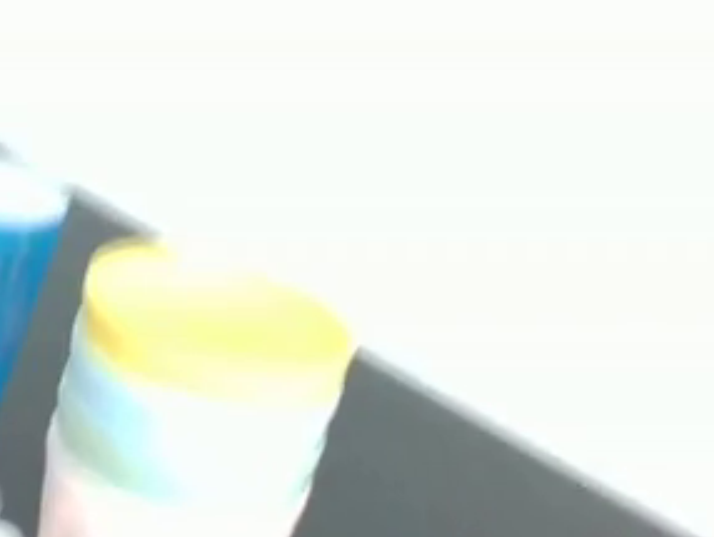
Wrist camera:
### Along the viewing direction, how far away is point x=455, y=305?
67.6cm.

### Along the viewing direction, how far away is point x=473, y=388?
68.2cm.

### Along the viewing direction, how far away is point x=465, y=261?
67.1cm.

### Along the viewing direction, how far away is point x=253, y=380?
35.6cm.

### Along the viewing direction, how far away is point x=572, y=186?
64.0cm.

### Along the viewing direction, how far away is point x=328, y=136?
69.5cm.

